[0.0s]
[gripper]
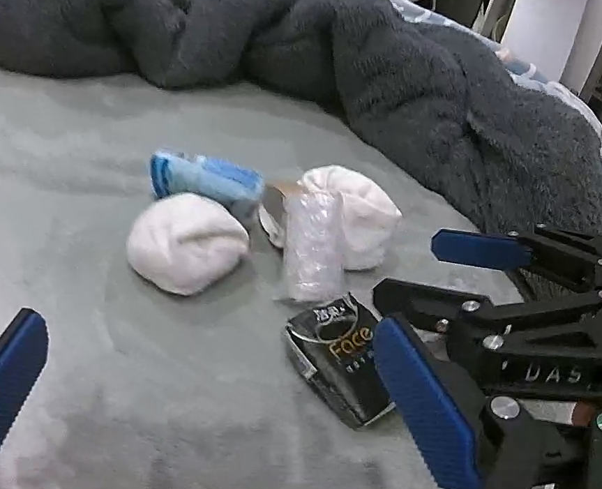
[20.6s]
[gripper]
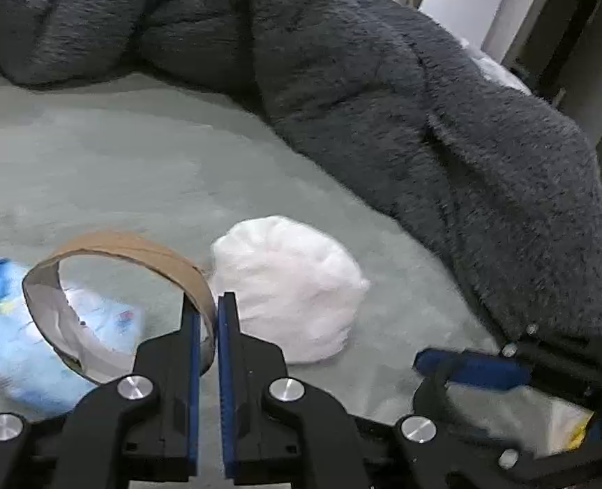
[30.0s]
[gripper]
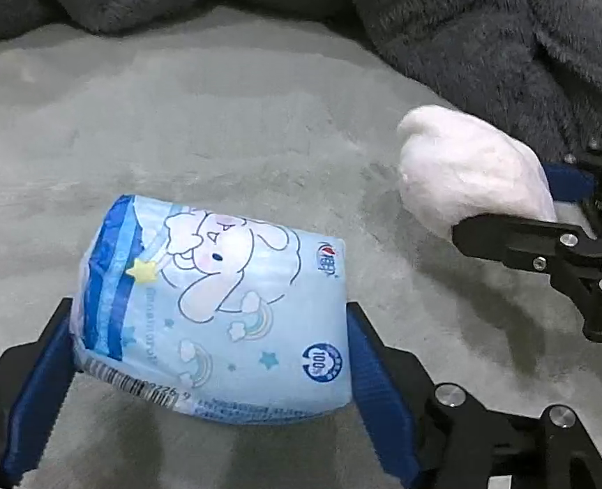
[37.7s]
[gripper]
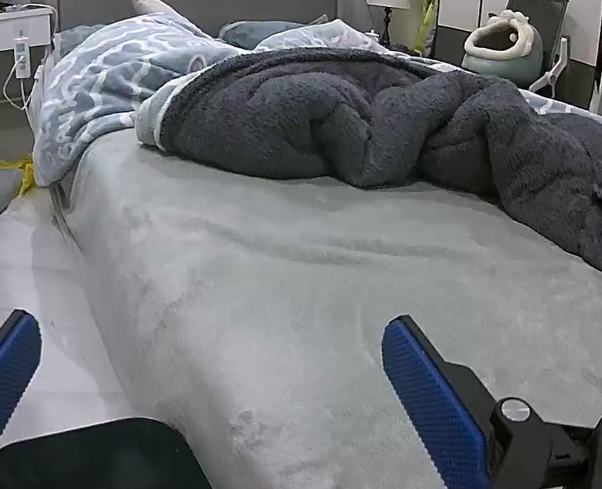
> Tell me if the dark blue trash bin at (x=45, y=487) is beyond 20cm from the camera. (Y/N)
Y
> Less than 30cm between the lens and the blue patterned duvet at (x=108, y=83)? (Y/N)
N
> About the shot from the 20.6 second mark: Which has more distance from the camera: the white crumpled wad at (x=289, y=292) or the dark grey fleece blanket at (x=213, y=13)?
the dark grey fleece blanket
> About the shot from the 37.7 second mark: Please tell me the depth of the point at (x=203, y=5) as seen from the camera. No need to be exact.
around 164cm
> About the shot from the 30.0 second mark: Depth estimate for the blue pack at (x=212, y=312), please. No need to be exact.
around 10cm
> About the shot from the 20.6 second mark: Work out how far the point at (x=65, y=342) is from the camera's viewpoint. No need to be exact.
around 13cm
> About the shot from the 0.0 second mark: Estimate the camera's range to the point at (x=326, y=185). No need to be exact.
around 30cm
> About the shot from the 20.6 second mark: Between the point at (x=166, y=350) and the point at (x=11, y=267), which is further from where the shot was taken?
the point at (x=11, y=267)
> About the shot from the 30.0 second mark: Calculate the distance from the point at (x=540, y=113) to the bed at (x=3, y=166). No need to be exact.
around 35cm
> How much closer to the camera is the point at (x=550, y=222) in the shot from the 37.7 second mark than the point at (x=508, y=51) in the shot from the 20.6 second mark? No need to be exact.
163cm
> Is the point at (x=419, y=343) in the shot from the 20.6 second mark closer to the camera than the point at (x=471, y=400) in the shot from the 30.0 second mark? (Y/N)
N
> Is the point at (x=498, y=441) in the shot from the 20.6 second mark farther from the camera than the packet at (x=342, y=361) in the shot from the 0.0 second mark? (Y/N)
N
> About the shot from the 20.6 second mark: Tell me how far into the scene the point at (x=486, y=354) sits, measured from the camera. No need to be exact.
around 19cm
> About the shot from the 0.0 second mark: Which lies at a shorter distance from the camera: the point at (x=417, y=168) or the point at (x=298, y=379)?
the point at (x=298, y=379)
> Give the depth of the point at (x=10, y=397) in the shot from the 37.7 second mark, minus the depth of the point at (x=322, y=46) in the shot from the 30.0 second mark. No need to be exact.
-23cm
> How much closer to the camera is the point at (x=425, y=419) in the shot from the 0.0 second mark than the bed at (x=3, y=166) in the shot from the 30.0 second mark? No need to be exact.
8cm
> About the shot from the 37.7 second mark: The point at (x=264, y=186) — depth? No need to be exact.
around 54cm
